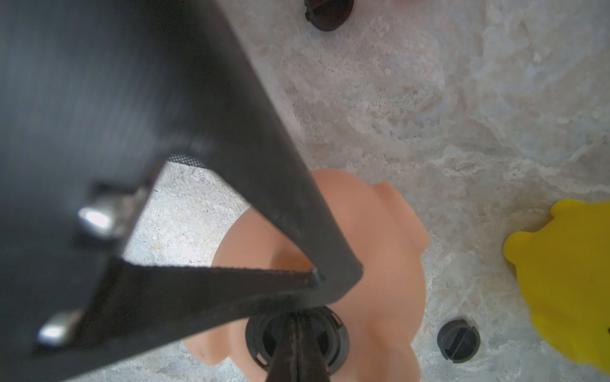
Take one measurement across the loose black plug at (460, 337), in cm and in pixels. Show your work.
Physical span ~ 3.8 cm
Opposite edges: (443, 356), (473, 325)
Span in pixels = sqrt((473 - 443)**2 + (356 - 325)**2) = 43 px
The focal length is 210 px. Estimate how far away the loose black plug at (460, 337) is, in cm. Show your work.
Distance from the camera = focal length * physical span / span in pixels = 210 * 3.8 / 43 = 18.6 cm
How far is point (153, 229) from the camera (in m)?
0.177
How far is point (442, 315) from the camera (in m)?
0.200
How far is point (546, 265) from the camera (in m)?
0.152
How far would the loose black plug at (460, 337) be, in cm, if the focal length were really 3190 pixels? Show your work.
Distance from the camera = focal length * physical span / span in pixels = 3190 * 3.8 / 43 = 281.9 cm
